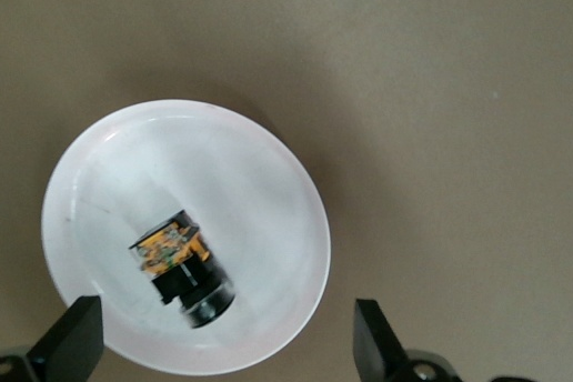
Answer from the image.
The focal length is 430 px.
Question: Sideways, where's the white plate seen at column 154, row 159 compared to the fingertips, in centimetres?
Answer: left by 5.6 cm

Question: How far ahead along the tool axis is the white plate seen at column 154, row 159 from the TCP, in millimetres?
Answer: ~118 mm

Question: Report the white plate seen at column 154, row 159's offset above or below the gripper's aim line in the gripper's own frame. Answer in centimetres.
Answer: up by 4.2 cm

